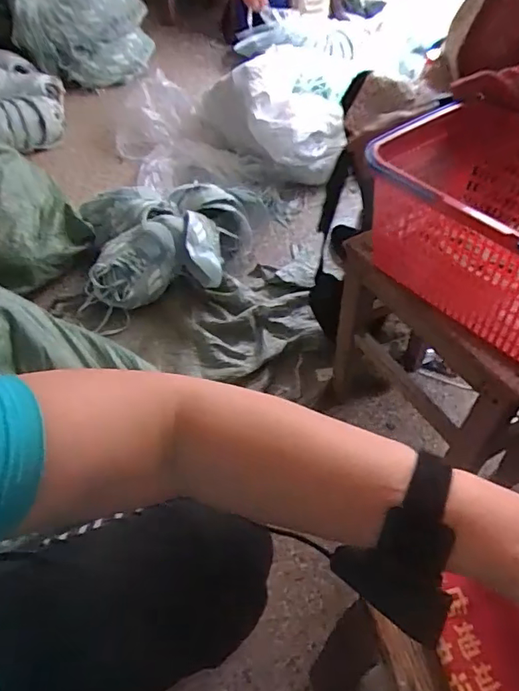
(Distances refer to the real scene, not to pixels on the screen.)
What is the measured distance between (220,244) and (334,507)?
1035mm

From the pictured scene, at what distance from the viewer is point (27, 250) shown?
113.4cm

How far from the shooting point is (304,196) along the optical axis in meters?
1.535

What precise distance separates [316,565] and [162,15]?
220.5 centimetres

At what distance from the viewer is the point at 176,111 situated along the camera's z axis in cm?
166.1

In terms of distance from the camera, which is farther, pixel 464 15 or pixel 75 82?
pixel 75 82

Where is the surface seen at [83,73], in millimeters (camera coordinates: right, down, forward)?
(-617, -953, 1825)

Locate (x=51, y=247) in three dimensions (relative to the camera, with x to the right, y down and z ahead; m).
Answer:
(-0.470, -0.221, 1.176)

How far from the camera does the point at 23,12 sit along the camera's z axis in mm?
1758

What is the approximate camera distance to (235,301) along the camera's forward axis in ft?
4.031

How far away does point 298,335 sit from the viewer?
45.39 inches

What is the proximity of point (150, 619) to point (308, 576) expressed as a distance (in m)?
0.461

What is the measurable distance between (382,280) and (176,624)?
473 mm

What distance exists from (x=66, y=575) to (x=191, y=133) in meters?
1.416

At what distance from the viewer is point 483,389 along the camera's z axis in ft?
2.061

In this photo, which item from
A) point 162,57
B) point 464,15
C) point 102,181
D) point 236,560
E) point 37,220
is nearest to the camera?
point 236,560

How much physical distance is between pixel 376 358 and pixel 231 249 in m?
0.573

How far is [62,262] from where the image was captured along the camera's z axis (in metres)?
1.217

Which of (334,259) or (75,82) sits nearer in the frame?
(334,259)

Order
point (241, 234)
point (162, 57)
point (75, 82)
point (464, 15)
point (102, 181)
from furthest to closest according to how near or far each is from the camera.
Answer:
1. point (162, 57)
2. point (75, 82)
3. point (102, 181)
4. point (241, 234)
5. point (464, 15)

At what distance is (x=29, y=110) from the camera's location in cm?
152.3

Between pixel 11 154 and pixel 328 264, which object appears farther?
pixel 328 264

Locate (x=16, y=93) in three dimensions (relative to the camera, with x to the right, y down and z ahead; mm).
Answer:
(-733, -760, 1574)
